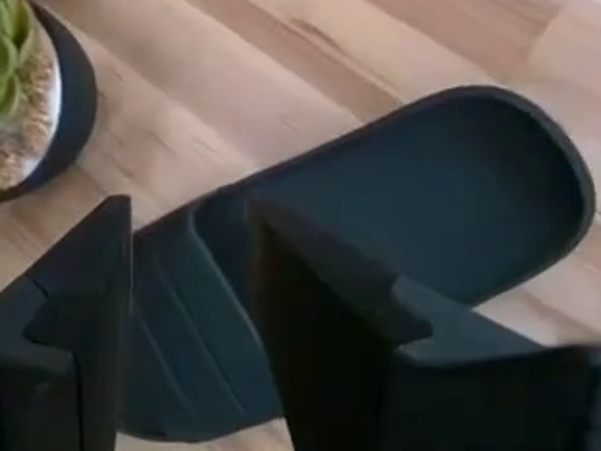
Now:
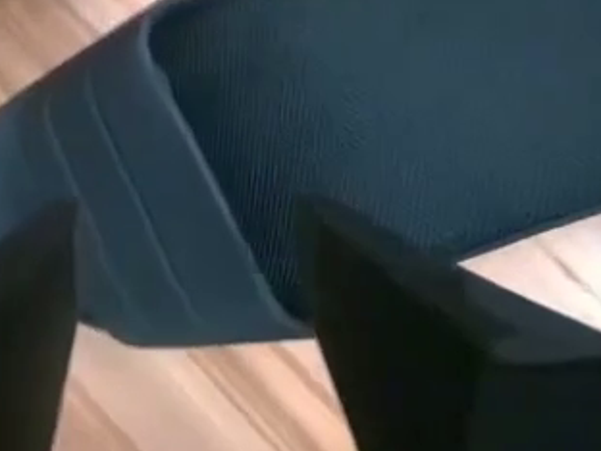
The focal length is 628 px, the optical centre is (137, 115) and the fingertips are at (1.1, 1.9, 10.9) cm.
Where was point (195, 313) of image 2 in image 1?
[236, 400]
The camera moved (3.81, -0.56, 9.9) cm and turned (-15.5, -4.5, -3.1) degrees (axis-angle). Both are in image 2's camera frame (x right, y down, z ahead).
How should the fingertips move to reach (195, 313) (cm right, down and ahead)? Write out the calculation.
Match in image 1: (236, 400)
Lens distortion: small
Corrected for the turn = (236, 400) rotated by (15.5, 4.5, 3.1) degrees = (267, 222)
Disparity in y = 222 - 313 = -91 px
Pixels from centre = 222 - 115 = 107 px
Depth = (focal length · move down - pixels from centre · move ahead) / disparity = (628 · (-0.56) - 107 · 9.9) / (-91) = (-351.68 - 1059.3) / (-91) = -1410.98 / (-91) = 15.5 cm
Right of the camera = (x - centre x) · depth / focal length = (195 - 137) · 15.5 / 628 = 1.4 cm
Down from the camera = (y - centre y) · depth / focal length = (313 - 115) · 15.5 / 628 = 4.9 cm
Offset = (right, down, depth) - fingertips = (1.4, 4.9, 15.5) - (1.1, 1.9, 10.9) = (0.3, 3.0, 4.6) cm
Would the fingertips close on that exact spot? no
